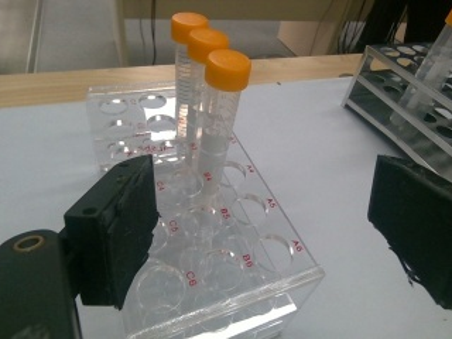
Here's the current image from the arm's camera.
What does the orange cap at (228, 62) measure across?
-> 2 centimetres
